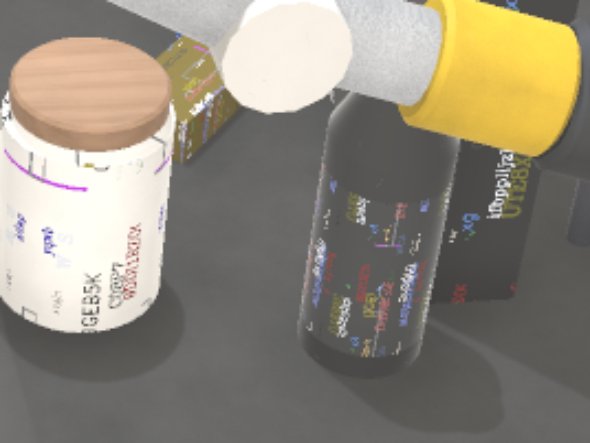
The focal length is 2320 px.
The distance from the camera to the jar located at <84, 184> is 1114 mm.
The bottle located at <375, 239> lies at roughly 1123 mm from the camera.
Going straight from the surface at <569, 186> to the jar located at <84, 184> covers 333 mm.
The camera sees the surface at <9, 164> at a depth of 1131 mm.
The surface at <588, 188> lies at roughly 1259 mm from the camera.
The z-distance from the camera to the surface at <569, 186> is 1325 mm.
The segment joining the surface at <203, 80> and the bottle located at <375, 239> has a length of 230 mm.
